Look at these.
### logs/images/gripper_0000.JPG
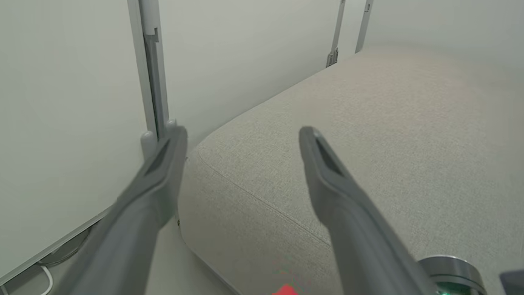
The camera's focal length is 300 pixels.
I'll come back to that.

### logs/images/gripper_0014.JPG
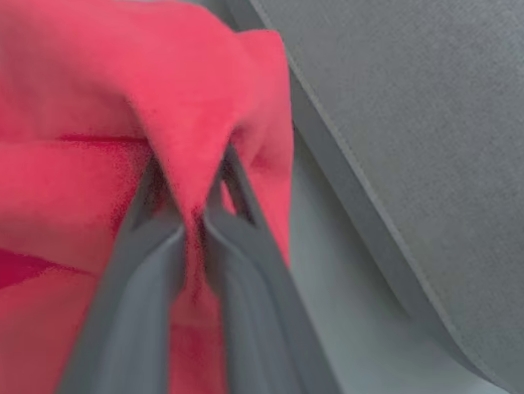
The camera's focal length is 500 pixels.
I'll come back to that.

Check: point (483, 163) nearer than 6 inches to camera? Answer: no
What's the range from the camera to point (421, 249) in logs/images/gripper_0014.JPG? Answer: 16.8 inches
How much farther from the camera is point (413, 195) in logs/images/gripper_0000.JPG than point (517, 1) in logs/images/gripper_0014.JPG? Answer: 5.4 inches
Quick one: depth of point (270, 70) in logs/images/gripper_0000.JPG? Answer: 44.3 inches
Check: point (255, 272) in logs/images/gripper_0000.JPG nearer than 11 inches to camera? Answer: no
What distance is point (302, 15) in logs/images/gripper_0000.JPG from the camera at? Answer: 45.1 inches
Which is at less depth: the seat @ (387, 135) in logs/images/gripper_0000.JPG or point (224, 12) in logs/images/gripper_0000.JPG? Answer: the seat @ (387, 135) in logs/images/gripper_0000.JPG
